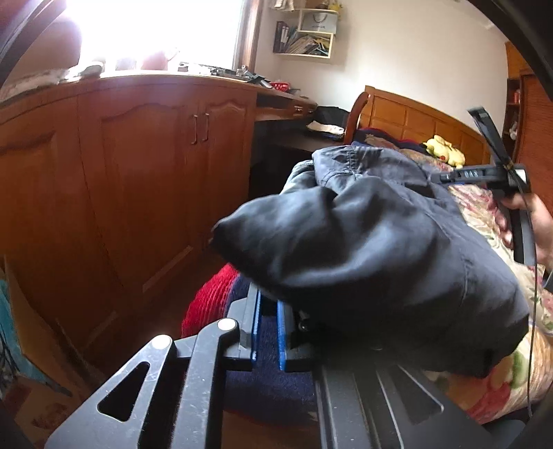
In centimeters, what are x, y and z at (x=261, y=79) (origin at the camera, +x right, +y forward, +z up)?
(-6.4, 108.8, 95.5)

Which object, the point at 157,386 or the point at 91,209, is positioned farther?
the point at 91,209

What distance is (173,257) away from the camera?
2.378ft

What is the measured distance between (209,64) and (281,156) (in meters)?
0.81

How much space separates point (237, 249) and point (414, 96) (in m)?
2.23

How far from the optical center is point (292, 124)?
4.877 feet

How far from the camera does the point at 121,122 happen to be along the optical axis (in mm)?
360

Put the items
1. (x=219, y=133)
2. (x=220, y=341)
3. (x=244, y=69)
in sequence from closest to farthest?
(x=220, y=341) < (x=219, y=133) < (x=244, y=69)

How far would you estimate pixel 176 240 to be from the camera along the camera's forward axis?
714 mm

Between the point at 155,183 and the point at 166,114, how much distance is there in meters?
0.20

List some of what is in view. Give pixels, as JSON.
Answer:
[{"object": "dark jacket", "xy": [380, 248]}]

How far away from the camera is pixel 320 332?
0.07m

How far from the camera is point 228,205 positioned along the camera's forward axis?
949 mm

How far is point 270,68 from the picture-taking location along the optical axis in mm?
1540

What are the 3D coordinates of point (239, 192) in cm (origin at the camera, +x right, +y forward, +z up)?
(-15.3, 100.2, 19.1)

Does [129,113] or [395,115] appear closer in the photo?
[129,113]

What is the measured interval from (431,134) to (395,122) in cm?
36.4

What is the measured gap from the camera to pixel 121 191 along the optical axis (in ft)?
1.45
